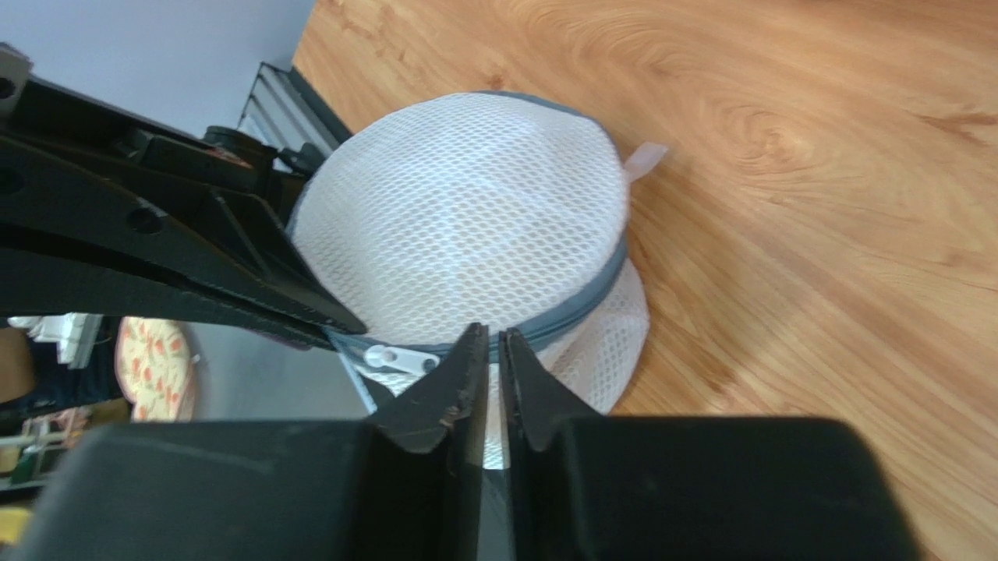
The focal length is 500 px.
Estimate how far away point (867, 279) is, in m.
0.21
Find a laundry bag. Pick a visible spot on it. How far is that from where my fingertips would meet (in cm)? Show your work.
Where the fingertips would meet: pixel (490, 336), depth ≈ 14.9 cm
Laundry bag: pixel (455, 228), depth ≈ 20.1 cm
Ahead = object depth - fingertip depth = 20.1 - 14.9 = 5.2 cm
Right of the fingertips ≈ -1.4 cm
Down from the fingertips ≈ -3.7 cm
Total distance = sqrt(ahead^2 + right^2 + down^2) = sqrt(5.2^2 + (-1.4)^2 + (-3.7)^2) = 6.5 cm
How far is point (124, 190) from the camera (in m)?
0.15
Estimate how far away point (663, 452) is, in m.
0.03
